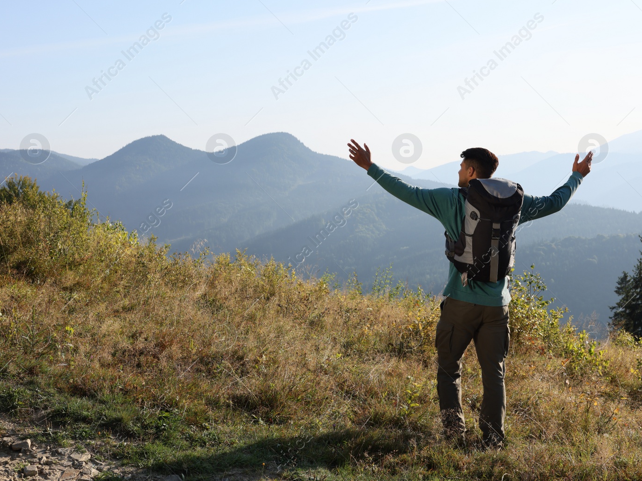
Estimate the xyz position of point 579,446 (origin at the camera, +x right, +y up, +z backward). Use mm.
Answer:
(2187, -1747, -3655)

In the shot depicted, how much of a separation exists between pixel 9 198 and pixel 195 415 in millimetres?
23887

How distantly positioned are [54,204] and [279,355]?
4858mm

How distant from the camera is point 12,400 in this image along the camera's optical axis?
3.34 meters

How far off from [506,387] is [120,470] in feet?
12.9

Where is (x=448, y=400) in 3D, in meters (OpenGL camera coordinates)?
(1.09, -1.37, -3.68)

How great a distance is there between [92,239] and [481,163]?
617 centimetres

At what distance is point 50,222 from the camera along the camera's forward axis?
6539mm

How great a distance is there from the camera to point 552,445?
3.61m

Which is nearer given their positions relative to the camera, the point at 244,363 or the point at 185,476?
the point at 185,476

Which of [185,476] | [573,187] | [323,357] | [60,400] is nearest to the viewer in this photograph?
[185,476]

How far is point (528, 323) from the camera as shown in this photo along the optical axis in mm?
6285

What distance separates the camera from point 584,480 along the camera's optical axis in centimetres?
314

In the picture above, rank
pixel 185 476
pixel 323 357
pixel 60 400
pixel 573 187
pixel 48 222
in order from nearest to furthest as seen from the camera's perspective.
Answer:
1. pixel 185 476
2. pixel 60 400
3. pixel 573 187
4. pixel 323 357
5. pixel 48 222

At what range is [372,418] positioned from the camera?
3.91 metres

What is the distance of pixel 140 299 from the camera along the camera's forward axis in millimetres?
5629

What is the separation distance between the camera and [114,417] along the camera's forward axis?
3309 millimetres

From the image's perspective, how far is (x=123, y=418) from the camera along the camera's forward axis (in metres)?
3.30

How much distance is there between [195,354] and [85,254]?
313 centimetres

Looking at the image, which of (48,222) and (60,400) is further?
(48,222)

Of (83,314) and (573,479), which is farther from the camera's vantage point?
(83,314)

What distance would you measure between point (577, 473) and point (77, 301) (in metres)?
5.32

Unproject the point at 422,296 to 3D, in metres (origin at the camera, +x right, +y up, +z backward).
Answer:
(2.13, -1.19, -9.05)
